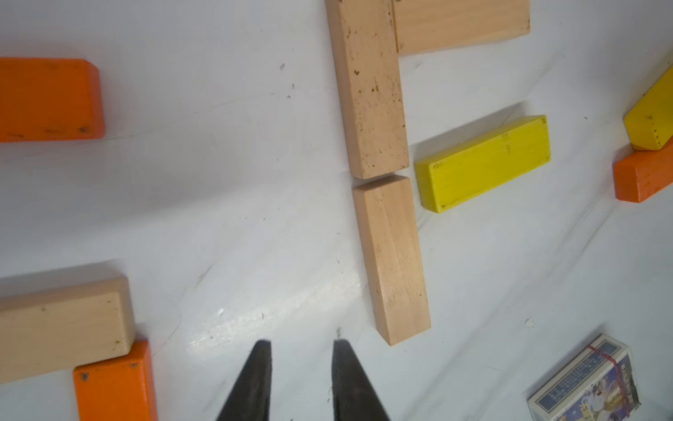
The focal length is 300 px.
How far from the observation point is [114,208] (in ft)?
0.420

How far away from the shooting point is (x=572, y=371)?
27.3 cm

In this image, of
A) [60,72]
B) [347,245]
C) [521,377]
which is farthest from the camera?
[521,377]

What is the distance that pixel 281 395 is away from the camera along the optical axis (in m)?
0.182

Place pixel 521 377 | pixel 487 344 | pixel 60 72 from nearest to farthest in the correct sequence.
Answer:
1. pixel 60 72
2. pixel 487 344
3. pixel 521 377

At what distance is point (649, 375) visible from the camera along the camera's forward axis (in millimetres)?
331

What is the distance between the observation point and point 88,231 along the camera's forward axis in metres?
0.126

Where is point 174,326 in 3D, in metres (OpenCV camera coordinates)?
(-0.083, 0.055, 0.149)

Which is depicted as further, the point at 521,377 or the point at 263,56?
the point at 521,377

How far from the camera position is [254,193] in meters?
0.152

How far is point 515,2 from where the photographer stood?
173 millimetres

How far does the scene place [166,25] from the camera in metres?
0.122

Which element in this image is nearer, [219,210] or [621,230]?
[219,210]

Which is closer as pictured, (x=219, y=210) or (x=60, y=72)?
(x=60, y=72)

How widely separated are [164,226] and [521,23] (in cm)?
21.8

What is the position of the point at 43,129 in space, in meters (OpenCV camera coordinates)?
(-0.112, -0.029, 0.102)

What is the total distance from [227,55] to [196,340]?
135mm

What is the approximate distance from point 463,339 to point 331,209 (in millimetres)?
136

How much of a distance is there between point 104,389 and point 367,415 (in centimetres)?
13.0

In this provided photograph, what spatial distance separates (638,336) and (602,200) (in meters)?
0.139

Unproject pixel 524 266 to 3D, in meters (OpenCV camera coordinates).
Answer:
(0.133, 0.036, 0.238)

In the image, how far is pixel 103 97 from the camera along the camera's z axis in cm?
11.8

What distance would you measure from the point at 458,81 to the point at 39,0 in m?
0.208
